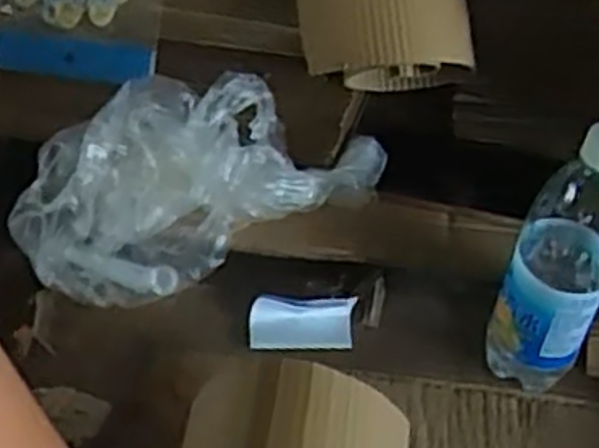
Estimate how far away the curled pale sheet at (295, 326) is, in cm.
72.3
